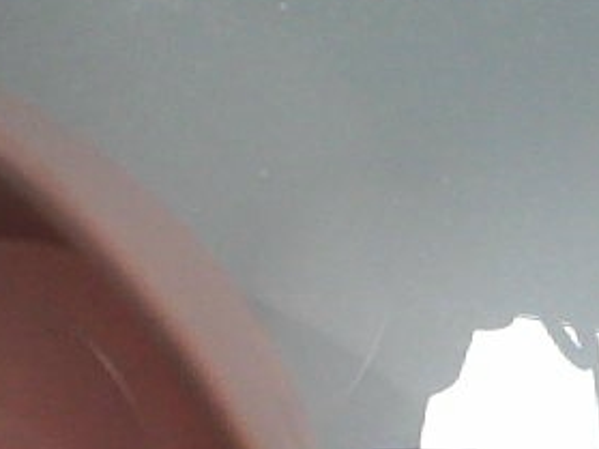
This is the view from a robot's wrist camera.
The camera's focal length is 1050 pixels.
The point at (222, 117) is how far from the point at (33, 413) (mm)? Between the point at (33, 413) and the point at (222, 117), the distance is 64 millimeters.
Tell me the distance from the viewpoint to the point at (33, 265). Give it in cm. From the viewpoint of this photo, the point at (33, 265) is 15.7 centimeters away.
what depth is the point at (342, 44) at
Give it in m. The range from the camera to the point at (342, 44) is 0.189 meters.
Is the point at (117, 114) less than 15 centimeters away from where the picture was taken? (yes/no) no
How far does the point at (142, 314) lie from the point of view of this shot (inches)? In this image, the depth of the point at (142, 314) is roughly 6.2 inches.
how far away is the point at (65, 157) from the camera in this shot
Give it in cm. The point at (65, 157) lies at roughly 17.9 centimeters from the camera.
